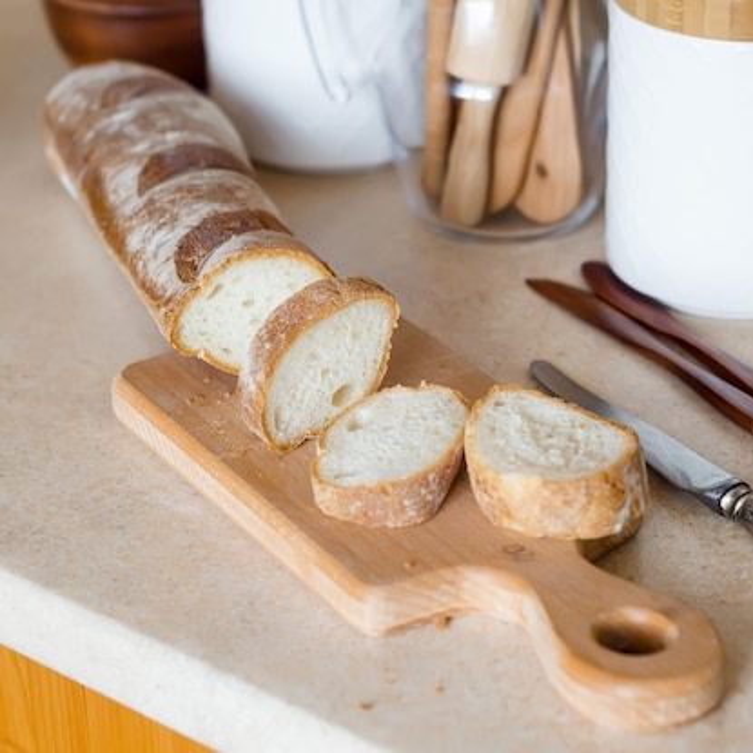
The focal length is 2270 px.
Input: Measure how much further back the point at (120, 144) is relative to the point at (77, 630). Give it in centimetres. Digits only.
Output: 18.9
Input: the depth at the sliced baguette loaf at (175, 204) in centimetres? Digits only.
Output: 90.9
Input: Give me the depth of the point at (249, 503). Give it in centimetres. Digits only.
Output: 79.6
